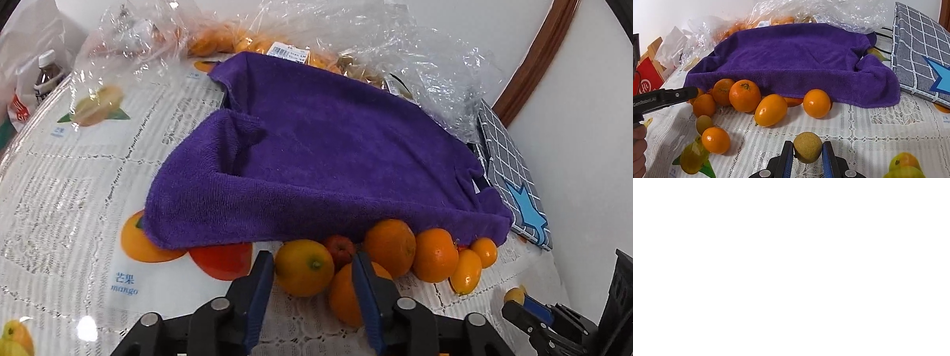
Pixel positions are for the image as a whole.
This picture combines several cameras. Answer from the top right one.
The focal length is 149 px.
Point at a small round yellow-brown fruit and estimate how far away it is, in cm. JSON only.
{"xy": [808, 147], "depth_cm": 11.2}
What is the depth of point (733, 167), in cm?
13.7
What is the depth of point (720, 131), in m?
0.144
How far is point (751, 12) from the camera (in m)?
0.401
